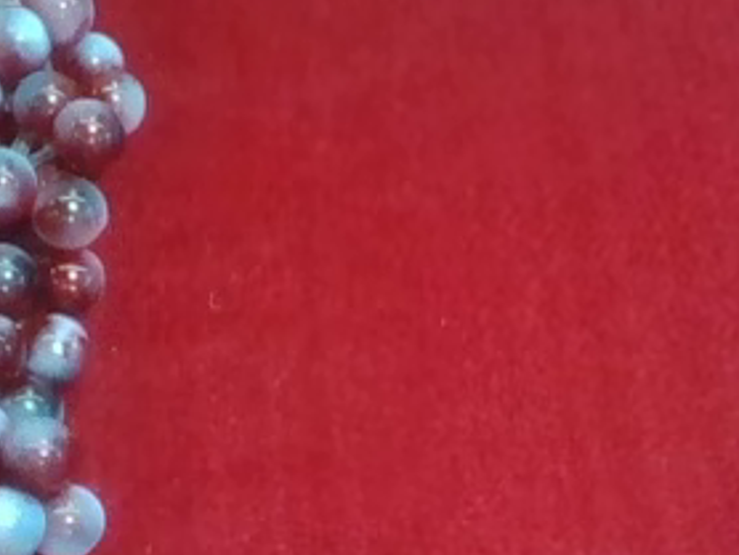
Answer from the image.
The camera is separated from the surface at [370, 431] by 41.5 centimetres.
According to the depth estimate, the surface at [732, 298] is 44.3 centimetres from the camera.
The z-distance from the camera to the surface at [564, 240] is 45.3 centimetres.
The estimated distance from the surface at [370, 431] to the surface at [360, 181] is 8.2 centimetres.
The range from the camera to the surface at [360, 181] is 46.3 centimetres.
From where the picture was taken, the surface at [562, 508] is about 40.4 centimetres away.
